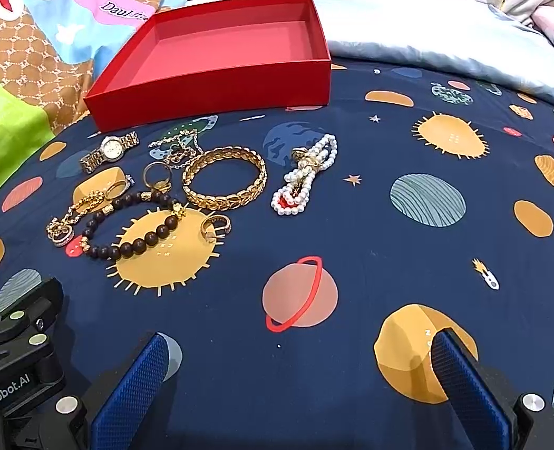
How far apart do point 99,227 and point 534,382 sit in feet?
0.856

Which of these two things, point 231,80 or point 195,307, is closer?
point 195,307

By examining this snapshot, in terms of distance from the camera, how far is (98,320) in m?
0.146

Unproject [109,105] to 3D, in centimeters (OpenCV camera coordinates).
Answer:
(-16.5, -11.9, 27.7)

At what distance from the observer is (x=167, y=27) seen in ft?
1.382

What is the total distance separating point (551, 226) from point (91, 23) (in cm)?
69.6

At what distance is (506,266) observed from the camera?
5.81 inches

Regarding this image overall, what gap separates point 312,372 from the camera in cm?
12.2

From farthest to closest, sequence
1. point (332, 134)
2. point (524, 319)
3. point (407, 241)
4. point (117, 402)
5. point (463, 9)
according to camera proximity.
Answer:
point (463, 9)
point (332, 134)
point (407, 241)
point (524, 319)
point (117, 402)

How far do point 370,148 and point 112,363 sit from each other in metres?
0.218

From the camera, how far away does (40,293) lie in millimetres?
124

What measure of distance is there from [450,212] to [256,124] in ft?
0.543

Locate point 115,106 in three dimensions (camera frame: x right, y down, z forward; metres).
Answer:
(-0.159, -0.118, 0.278)

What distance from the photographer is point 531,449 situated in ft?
0.133

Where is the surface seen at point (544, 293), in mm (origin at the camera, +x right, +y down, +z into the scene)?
(146, 35, 132)

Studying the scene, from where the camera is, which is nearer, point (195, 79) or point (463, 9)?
point (195, 79)

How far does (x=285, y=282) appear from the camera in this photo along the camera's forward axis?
0.512ft

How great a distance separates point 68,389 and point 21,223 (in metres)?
0.161

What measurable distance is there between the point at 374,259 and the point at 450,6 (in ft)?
3.510

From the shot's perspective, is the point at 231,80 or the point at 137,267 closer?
the point at 137,267

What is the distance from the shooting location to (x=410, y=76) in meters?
0.359

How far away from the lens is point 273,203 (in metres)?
0.196

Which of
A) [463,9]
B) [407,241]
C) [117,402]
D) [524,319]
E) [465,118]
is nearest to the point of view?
[117,402]
